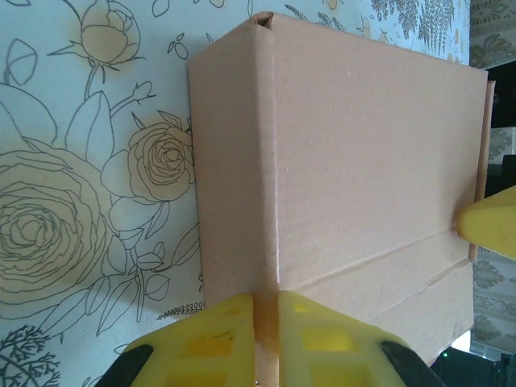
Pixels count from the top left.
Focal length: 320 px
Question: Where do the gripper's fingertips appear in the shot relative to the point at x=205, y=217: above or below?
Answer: In the shot, the gripper's fingertips are below the point at x=205, y=217.

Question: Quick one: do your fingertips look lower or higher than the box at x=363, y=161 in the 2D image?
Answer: The fingertips are lower in the 2D image.

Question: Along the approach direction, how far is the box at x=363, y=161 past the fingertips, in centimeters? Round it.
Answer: Around 3 centimeters to go.

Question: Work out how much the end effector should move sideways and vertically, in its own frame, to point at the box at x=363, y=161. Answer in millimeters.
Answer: The sideways and vertical offset from the gripper's axis to the box at x=363, y=161 is 31 millimeters to the right and 37 millimeters up.

